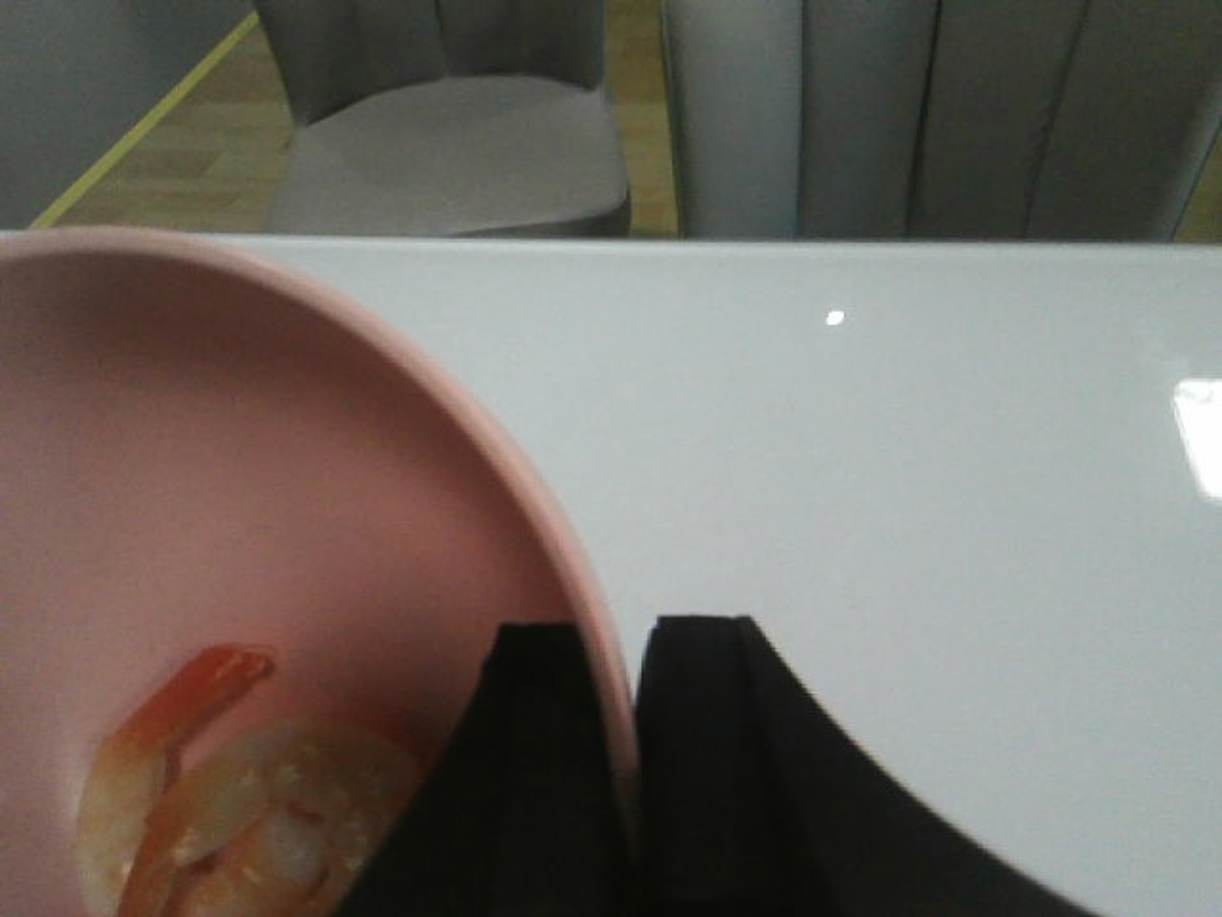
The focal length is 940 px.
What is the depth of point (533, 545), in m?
0.122
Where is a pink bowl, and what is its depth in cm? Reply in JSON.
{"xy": [239, 467], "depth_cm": 13.7}
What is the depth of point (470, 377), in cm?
47.7
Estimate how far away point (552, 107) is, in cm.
132.0
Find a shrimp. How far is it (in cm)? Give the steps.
Location: (134, 765)
Endpoints: (80, 871), (226, 646)
Size in pixels = √((226 − 80)² + (871 − 646)²) = 268 px
Actual size ≈ 4.0 cm
Distance from the camera = focal length × actual size / size in pixels = 940 × 4.0 / 268 = 14.0 cm
